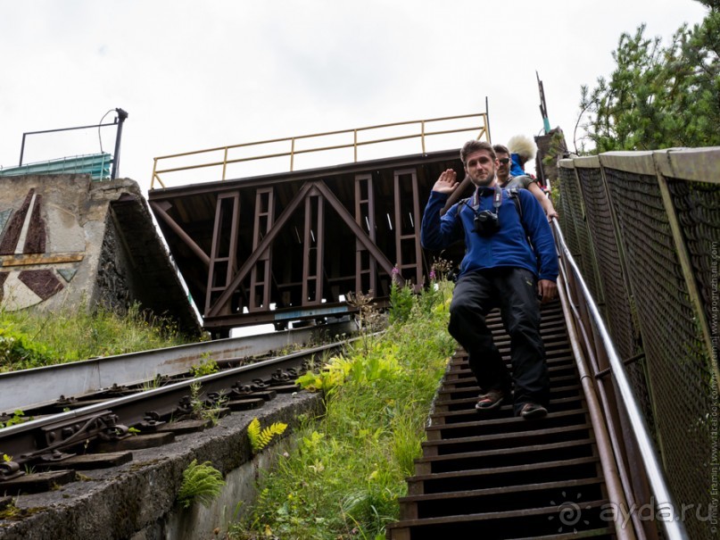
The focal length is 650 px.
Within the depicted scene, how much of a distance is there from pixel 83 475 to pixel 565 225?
610 cm

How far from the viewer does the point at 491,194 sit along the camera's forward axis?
13.9 feet

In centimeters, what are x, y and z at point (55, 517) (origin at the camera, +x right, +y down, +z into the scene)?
(-107, 87, 229)

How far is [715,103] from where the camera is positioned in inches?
284

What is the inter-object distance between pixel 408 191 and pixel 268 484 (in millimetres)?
11504

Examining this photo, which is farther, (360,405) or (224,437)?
(360,405)

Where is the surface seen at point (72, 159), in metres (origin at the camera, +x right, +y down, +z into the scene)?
(-6.53, -2.52, 14.80)

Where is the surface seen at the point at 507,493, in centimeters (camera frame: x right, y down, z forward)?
(65, 99, 290)

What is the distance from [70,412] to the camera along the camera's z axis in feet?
13.1

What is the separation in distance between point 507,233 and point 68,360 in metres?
5.87

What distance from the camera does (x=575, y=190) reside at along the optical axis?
17.4ft

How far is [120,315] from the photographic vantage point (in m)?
12.6

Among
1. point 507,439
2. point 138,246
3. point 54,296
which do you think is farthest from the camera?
point 138,246

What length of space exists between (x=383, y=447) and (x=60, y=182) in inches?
430

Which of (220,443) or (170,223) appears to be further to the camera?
(170,223)

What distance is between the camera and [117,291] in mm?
12898

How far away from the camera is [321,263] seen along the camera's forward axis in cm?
1367

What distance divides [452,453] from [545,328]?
2483mm

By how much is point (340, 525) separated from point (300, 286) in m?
13.1

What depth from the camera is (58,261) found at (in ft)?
39.4

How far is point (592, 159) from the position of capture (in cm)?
337

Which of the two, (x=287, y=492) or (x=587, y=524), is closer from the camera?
(x=587, y=524)

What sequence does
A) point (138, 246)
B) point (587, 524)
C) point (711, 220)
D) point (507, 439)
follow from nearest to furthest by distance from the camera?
point (711, 220) < point (587, 524) < point (507, 439) < point (138, 246)
